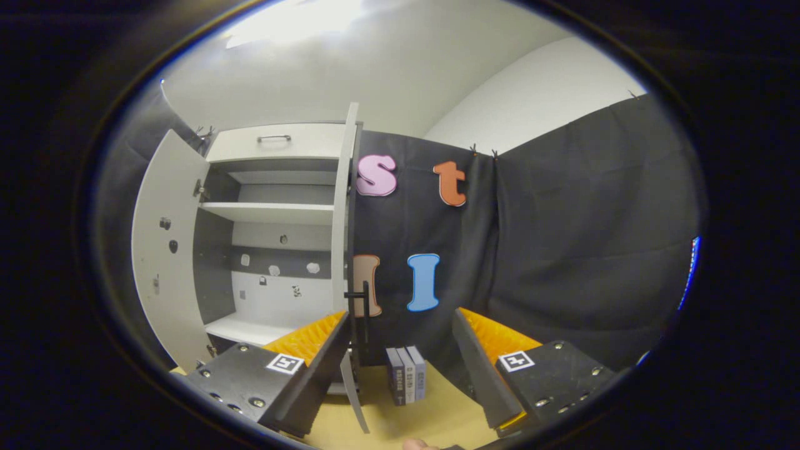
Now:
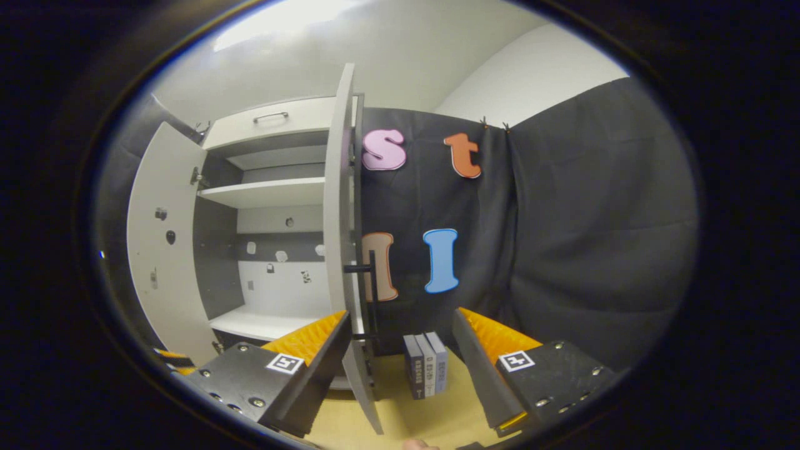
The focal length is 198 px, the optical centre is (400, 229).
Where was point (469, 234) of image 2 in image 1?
[451, 259]
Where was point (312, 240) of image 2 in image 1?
[304, 257]
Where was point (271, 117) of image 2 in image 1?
[274, 139]
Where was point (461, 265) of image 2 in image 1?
[442, 287]
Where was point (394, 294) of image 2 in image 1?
[378, 311]
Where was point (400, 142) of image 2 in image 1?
[392, 169]
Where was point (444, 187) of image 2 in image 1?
[430, 214]
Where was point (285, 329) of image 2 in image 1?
[277, 335]
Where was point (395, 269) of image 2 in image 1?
[380, 288]
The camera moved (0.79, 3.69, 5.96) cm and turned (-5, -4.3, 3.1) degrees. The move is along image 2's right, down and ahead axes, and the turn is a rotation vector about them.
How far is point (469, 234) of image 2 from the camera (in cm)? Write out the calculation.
In image 1: (451, 259)
Lens distortion: small
With the camera's turn undone = (451, 259) rotated by (5, 4.3, -3.1) degrees = (468, 239)
Shift in y = 239 - 234 = 5 px, too small to triangulate
Depth by eye ≈ 79.9 cm
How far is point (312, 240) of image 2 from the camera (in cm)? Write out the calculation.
In image 1: (304, 257)
Lens distortion: too large to triangulate
Depth by eye ≈ 67.9 cm
